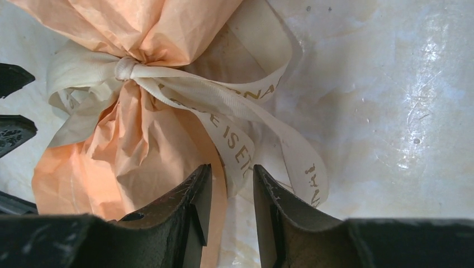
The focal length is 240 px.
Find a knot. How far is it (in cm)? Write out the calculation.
Pixel: (127, 62)
Edge pixels: (119, 79), (130, 57)
Size in pixels = √((130 − 119)² + (79 − 57)²) = 25 px
Physical size ≈ 1.2 cm
Distance = focal length × physical size / size in pixels = 240 × 1.2 / 25 = 11.5 cm
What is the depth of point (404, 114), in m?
0.119
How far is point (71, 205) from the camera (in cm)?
17.1
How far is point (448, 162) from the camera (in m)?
0.119
